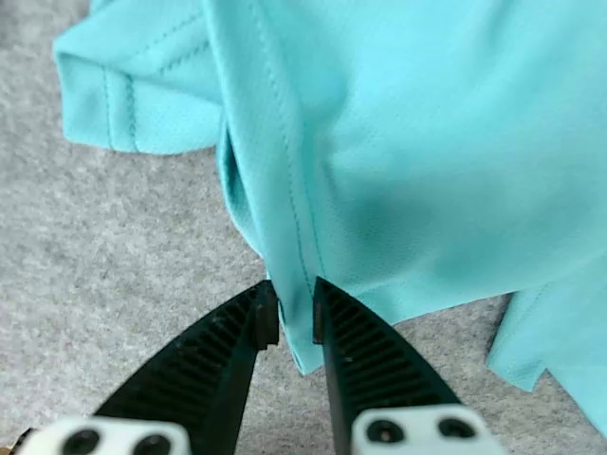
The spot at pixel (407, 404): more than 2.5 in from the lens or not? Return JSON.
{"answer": true}
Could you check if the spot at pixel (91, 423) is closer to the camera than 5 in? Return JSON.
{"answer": true}
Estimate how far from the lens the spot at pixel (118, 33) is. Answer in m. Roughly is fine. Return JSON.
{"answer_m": 0.11}
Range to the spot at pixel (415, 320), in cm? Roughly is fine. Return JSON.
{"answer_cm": 18}
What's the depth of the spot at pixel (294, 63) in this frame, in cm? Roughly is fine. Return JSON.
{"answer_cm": 11}
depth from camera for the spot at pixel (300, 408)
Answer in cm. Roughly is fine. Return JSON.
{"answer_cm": 22}
